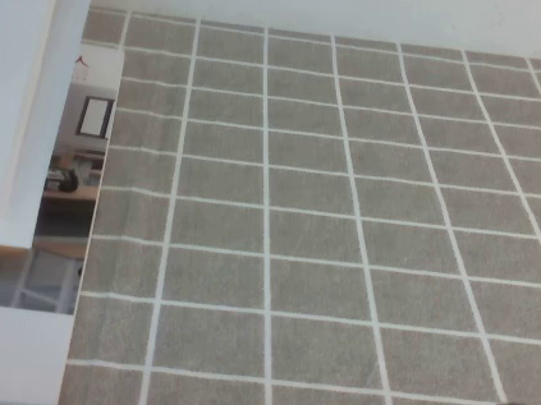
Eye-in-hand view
(1) camera to the point at (102, 207) longer than camera to the point at (368, 171)?
(1) Yes (2) No
Solution: (2) No
(2) If I'm looking through this camera, how far away is the point at (33, 203)?
(1) 152 mm (2) 89 mm (3) 261 mm
Solution: (3) 261 mm
(3) Does the point at (241, 8) appear deeper in the image than the point at (325, 308)?
(1) Yes (2) No
Solution: (1) Yes
(4) the point at (338, 67) further than 200 mm from cam
(1) Yes (2) No
Solution: (1) Yes
